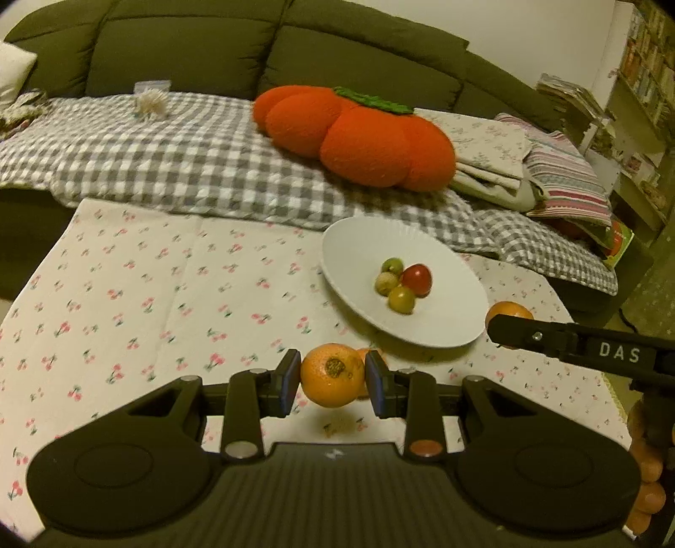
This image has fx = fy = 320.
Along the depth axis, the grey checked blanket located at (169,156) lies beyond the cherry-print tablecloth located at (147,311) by 11 cm.
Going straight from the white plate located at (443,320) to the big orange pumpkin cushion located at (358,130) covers 27 cm.
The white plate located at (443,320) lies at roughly 34 cm from the camera.
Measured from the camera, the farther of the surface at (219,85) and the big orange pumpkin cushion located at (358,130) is the surface at (219,85).
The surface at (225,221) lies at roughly 38 cm from the camera.
